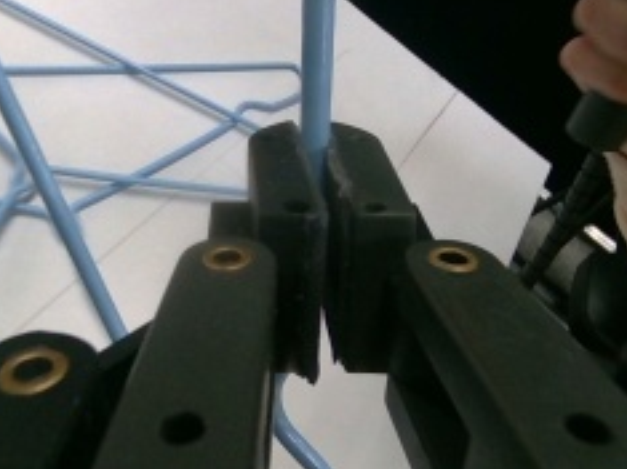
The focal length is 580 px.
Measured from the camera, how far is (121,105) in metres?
0.340

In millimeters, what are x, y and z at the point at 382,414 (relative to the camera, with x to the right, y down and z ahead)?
(37, 97, 319)

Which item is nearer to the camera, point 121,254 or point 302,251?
point 302,251

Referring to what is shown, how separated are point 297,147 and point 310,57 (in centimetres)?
1.7

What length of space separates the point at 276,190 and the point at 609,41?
170mm

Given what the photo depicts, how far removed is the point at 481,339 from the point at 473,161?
434mm

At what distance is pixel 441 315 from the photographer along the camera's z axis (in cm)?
7.1

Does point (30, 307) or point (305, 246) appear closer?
point (305, 246)

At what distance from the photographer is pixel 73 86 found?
33.1 centimetres

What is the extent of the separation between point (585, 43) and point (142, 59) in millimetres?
262

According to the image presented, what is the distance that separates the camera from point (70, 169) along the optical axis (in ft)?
0.987

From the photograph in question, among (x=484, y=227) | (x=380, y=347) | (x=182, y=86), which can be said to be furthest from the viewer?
(x=484, y=227)

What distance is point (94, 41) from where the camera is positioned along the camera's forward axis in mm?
356

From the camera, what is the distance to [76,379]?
6.1 centimetres

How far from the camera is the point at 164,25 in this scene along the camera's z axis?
1.291 feet

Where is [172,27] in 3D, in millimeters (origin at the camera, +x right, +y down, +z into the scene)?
(-99, -145, 395)

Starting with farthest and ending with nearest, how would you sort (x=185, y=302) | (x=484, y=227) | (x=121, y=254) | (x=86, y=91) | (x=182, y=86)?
(x=484, y=227), (x=182, y=86), (x=86, y=91), (x=121, y=254), (x=185, y=302)

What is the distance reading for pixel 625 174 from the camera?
26.2 centimetres

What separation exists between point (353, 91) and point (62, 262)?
267 millimetres

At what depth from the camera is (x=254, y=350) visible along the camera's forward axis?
0.208ft

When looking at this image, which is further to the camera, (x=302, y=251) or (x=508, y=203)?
(x=508, y=203)

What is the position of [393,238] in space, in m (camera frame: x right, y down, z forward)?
(0.012, 0.001, 0.088)

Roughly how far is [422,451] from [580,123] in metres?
0.202
